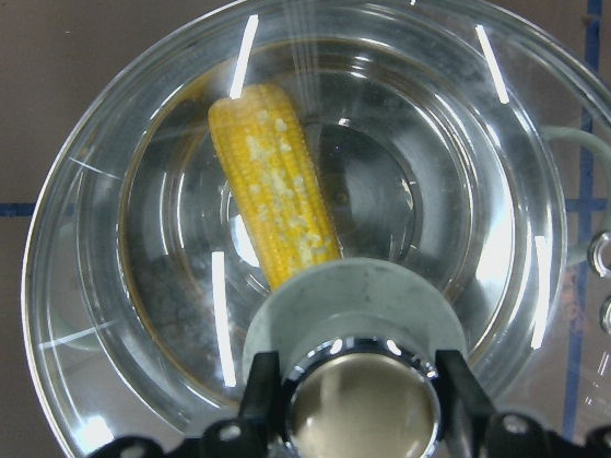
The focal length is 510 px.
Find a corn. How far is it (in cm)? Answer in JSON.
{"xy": [255, 127], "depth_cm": 27.8}
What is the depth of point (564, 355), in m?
0.38
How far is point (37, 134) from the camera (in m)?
0.38
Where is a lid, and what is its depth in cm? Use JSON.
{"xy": [481, 163], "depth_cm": 27.1}
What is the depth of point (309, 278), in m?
0.16
